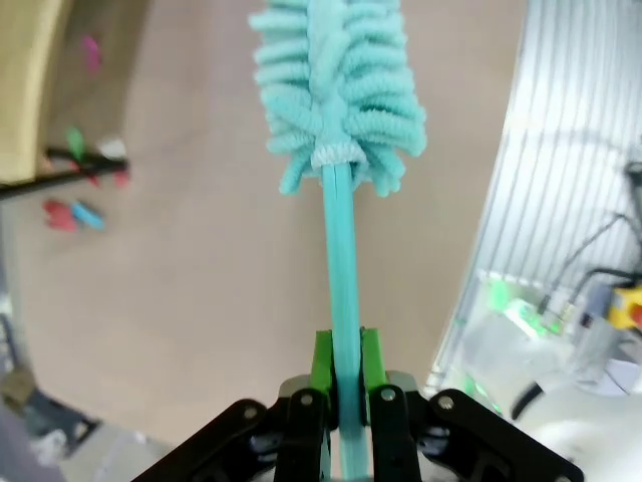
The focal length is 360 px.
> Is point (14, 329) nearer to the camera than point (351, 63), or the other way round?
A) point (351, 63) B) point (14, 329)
A) point (351, 63)
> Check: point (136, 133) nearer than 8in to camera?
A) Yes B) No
B) No
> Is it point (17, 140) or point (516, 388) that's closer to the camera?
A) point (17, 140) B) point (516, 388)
A) point (17, 140)
